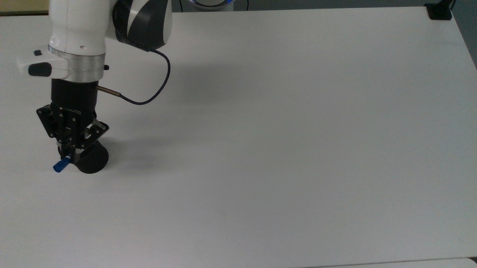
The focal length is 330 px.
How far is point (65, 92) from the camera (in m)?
0.552
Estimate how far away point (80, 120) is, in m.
0.599
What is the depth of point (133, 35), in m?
0.586
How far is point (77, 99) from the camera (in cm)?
56.2
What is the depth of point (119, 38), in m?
0.604
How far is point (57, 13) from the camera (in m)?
0.491
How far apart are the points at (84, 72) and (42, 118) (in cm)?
15.0
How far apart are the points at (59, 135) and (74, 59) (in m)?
0.174
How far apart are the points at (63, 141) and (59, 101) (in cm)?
10.0
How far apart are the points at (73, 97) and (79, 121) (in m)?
0.058
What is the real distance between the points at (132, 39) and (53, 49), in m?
0.130
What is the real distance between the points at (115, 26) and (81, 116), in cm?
17.1
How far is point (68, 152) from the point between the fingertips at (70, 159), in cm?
1.5
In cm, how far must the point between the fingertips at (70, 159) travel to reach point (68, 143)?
3.4
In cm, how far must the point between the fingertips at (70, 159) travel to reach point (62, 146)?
3.5
